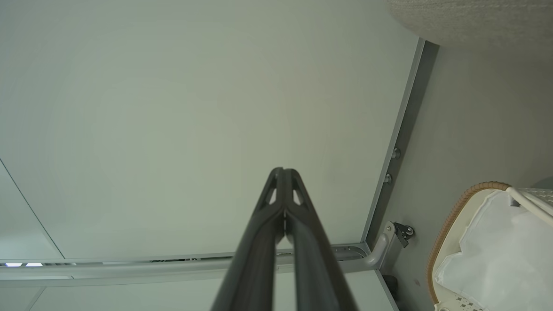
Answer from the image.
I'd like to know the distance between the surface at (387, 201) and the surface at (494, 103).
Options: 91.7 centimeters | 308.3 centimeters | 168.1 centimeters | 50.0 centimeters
50.0 centimeters
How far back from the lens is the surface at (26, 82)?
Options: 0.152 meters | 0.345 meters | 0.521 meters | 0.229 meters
0.521 meters
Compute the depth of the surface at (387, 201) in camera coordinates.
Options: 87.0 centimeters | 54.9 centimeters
87.0 centimeters
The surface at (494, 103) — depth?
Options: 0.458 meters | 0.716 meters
0.458 meters
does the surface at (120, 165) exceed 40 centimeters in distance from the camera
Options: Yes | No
Yes
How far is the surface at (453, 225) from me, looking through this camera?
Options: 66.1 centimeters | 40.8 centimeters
40.8 centimeters
